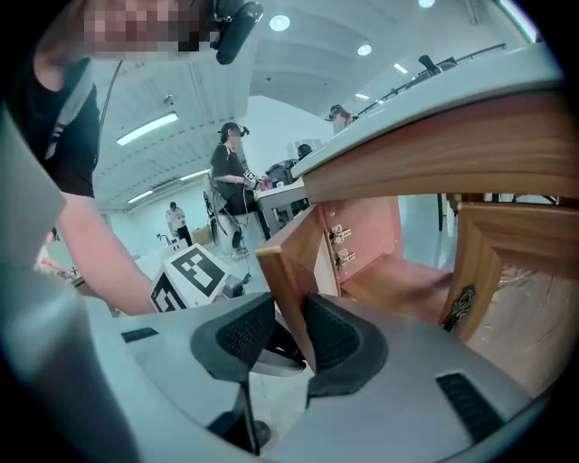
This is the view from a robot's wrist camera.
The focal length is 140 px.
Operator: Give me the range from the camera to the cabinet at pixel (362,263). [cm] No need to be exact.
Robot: 41
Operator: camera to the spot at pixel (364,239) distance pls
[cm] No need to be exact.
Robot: 40
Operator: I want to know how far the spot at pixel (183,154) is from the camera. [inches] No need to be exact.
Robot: 123
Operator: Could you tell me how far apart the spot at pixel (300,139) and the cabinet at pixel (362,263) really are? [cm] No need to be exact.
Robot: 418
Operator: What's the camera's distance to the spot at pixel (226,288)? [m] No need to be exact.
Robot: 0.15
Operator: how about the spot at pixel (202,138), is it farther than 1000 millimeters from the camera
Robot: Yes.
